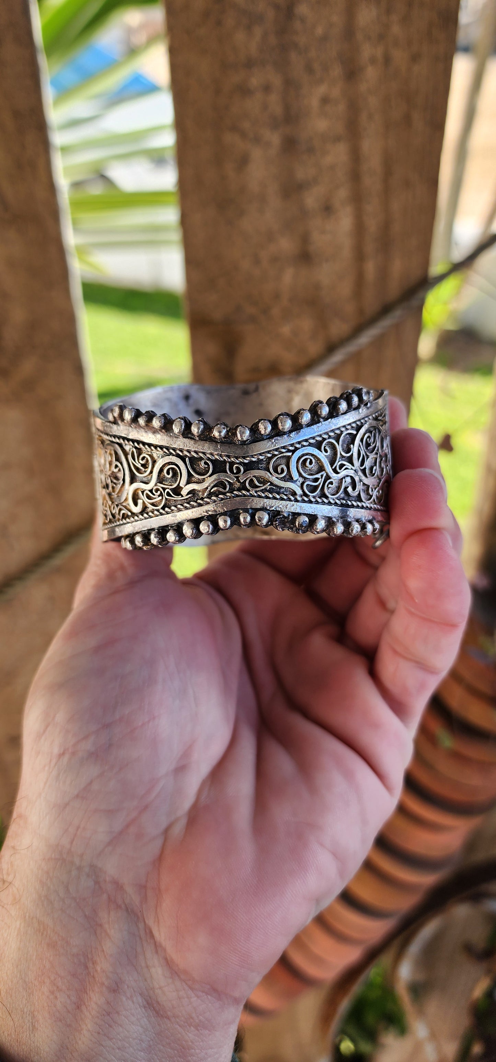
### The point at (105, 773) to the silver cuff bracelet @ (242, 461), how far? Answer in inches.
2.9

### What's the spatial distance between the point at (10, 247) and the point at (85, 622)? Answer in inches.
3.6

### How far into the scene is the silver cuff bracelet @ (242, 461), counting from the camera? Answer in inches.
6.9

### Tell which is farther away: the point at (211, 877) or the point at (10, 247).
point at (10, 247)

### Please verify whether the lens is less than 4.3 in from the point at (85, 622).
No.

### please estimate depth for the point at (105, 773)
Answer in inches.
6.9

